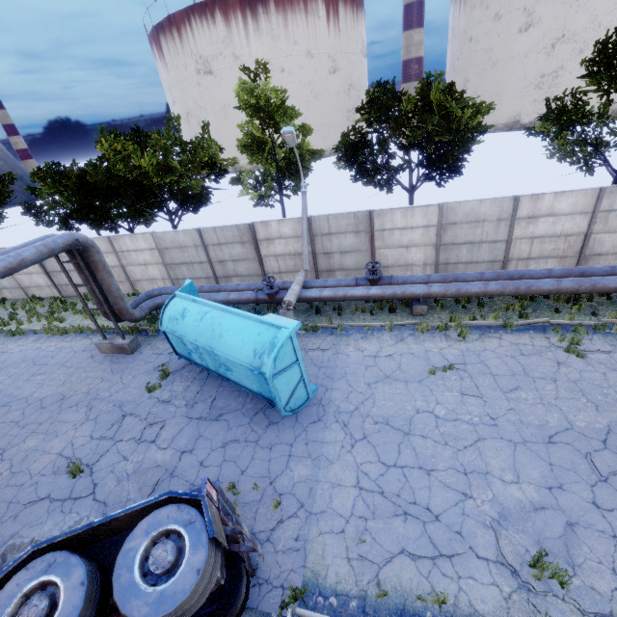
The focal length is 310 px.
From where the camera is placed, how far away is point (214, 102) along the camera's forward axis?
68.6m

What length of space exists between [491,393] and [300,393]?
554cm

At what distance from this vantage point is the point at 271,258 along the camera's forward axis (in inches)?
634

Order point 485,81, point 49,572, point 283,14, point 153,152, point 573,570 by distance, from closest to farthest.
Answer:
1. point 49,572
2. point 573,570
3. point 153,152
4. point 283,14
5. point 485,81

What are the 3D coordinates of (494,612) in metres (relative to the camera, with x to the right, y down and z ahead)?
(3.11, 5.10, 5.18)

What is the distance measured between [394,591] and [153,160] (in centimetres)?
1947

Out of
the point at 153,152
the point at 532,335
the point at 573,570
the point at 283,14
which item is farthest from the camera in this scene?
the point at 283,14

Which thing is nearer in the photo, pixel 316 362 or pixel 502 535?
pixel 502 535

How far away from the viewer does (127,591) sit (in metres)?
3.93

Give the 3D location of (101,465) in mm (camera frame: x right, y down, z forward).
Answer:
(-5912, 4479, 8820)

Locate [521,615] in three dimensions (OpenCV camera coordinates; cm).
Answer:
(352, 508, 510)

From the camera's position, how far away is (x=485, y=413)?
8445 mm

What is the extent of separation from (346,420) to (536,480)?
4.49m

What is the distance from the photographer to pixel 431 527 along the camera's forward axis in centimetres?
633

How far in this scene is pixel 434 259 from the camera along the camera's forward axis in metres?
14.5

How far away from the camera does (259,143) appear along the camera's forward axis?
1852 centimetres

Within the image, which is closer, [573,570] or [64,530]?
[573,570]

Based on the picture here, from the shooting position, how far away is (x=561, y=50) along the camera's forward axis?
182 feet

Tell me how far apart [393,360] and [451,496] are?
4631mm

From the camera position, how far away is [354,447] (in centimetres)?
813

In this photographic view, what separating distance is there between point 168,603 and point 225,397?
21.9 ft

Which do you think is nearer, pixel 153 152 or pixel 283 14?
pixel 153 152

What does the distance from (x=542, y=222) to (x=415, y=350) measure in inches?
314
